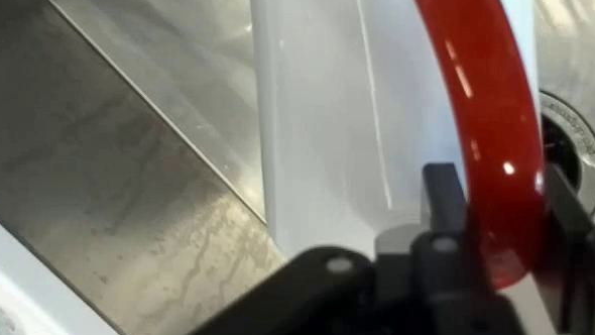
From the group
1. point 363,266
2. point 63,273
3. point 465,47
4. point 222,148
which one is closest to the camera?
point 363,266

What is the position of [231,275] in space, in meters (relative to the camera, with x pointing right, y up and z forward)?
(-0.037, -0.062, 0.433)

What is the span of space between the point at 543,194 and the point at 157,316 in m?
0.261

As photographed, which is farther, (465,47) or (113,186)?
(113,186)

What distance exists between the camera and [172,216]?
0.422 metres

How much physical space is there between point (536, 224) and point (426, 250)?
0.106 feet

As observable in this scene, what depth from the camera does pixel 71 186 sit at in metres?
0.376

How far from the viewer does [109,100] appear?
43.4cm

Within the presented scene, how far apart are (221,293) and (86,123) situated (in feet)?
0.386

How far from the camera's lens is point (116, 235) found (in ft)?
1.247

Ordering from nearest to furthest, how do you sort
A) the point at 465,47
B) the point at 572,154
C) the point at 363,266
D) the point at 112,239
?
the point at 363,266, the point at 465,47, the point at 112,239, the point at 572,154

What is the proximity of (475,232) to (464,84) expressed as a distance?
0.098 feet

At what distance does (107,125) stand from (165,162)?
0.134ft

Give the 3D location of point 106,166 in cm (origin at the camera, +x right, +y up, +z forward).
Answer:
(-10.0, 0.1, 40.3)

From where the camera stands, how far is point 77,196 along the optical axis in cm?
37.5

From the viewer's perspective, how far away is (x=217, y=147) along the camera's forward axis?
465 millimetres

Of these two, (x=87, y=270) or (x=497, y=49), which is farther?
(x=87, y=270)

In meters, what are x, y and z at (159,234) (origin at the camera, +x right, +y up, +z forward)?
(-0.073, -0.035, 0.406)

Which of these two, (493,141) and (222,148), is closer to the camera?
(493,141)

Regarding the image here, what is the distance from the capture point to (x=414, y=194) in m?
0.188

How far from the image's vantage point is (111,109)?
0.432m

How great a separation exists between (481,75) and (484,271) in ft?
0.135

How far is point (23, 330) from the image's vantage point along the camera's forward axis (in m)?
0.327
